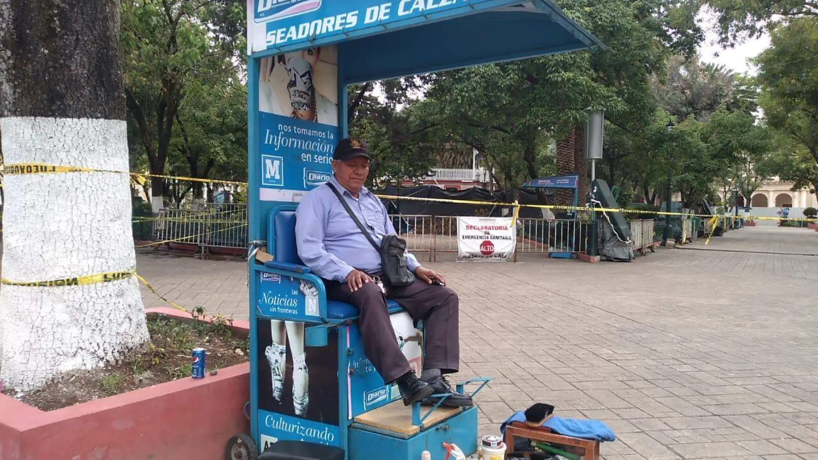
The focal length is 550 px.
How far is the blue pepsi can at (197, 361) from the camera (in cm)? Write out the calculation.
Edge pixels: (199, 347), (198, 378)
Physical size: about 17.8 cm
Size in pixels = sqrt((199 - 198)^2 + (378 - 347)^2) = 31 px
Depth = focal length * physical size / size in pixels = 550 * 17.8 / 31 = 315.8 cm
